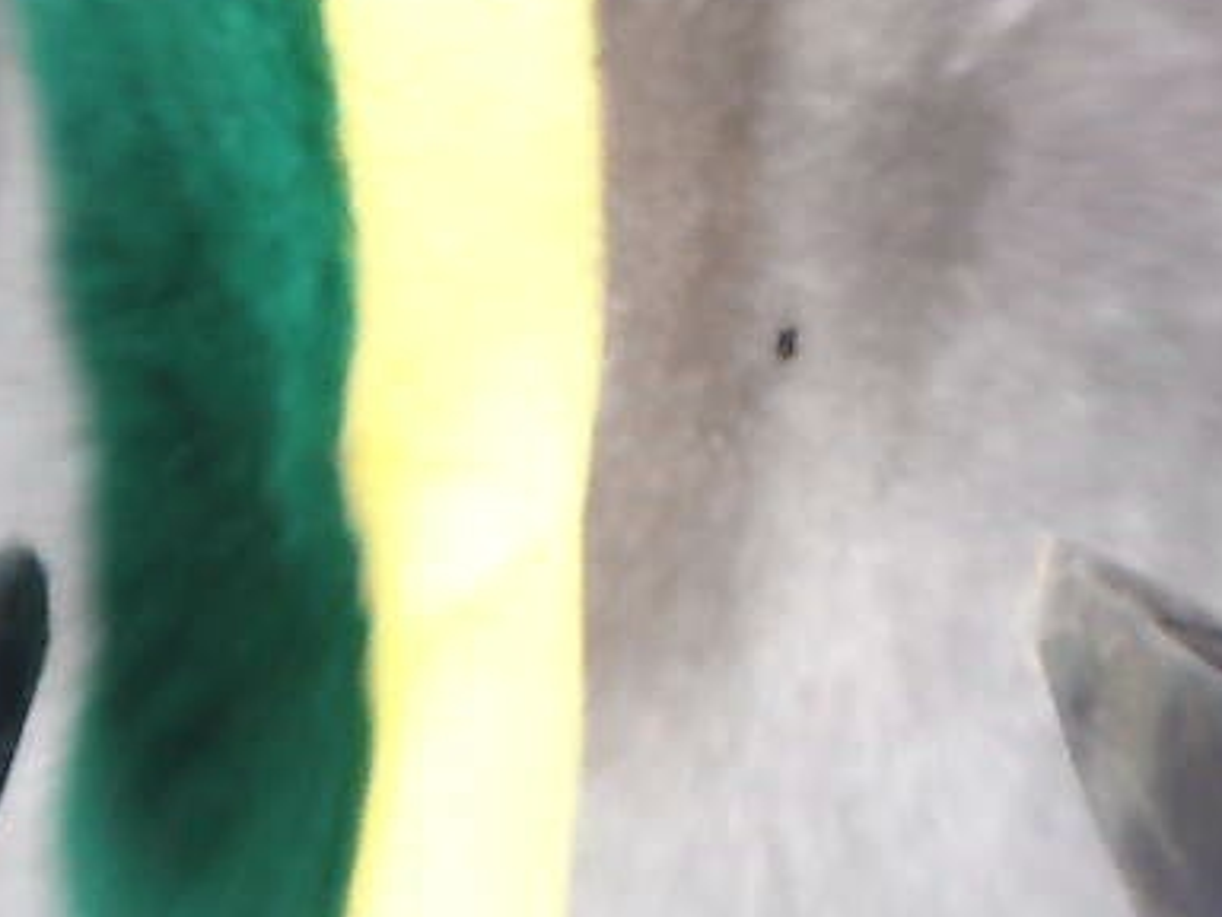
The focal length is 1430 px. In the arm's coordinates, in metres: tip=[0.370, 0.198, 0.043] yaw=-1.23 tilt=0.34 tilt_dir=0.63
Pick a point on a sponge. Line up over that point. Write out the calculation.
Sponge: pixel (338, 600)
Spot straight below the gripper: (558, 557)
Gap right in the image: about -0.022 m
Gap up in the image: about -0.005 m
Image right, in the arm's axes = (cos(yaw), sin(yaw)) = (cos(-1.23), sin(-1.23)) = (0.334, -0.942)
Image up, in the arm's axes = (-sin(yaw), cos(yaw)) = (0.942, 0.334)
Move = gap right * image right + gap up * image up = -0.022 * (0.334, -0.942) + (-0.005) * (0.942, 0.334) = (-0.012, 0.019) m
Goal = tip + move = (0.370, 0.198) + (-0.012, 0.019) = (0.358, 0.217) m
Length of the move = sqrt((-0.012)^2 + 0.019^2) = 0.022 m
Lined up already (within 0.02 m)? 0.022 >= 0.02, so no
